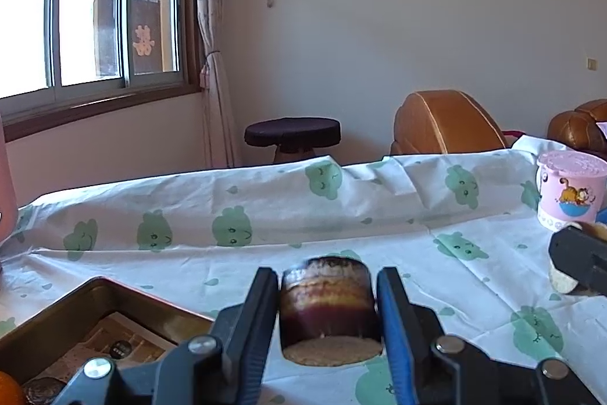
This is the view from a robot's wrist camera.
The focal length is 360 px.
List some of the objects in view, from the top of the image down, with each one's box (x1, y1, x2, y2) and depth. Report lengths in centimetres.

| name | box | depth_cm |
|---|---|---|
| brown leather sofa | [391, 90, 510, 155] | 133.1 |
| dark round stool | [244, 118, 341, 163] | 204.8 |

